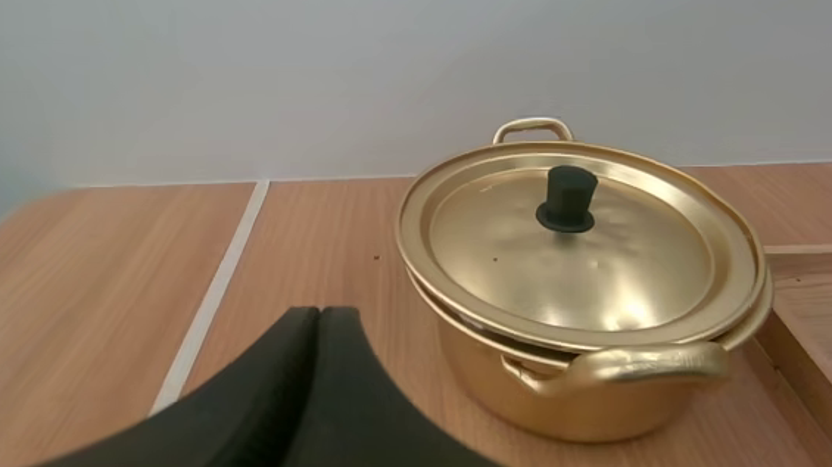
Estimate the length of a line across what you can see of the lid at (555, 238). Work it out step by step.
Real size ≈ 16.8 cm
Opposite edges: (415, 180), (741, 316)
Apparent size = √((741 − 415)² + (316 − 180)²) = 353 px
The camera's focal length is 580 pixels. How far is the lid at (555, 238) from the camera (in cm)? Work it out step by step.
Distance from the camera = focal length × real size / apparent size = 580 × 16.8 / 353 = 27.6 cm
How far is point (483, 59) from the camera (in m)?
0.445
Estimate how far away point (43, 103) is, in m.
0.485
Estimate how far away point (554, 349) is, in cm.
21.7
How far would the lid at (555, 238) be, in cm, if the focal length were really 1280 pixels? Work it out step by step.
Distance from the camera = focal length × real size / apparent size = 1280 × 16.8 / 353 = 60.9 cm
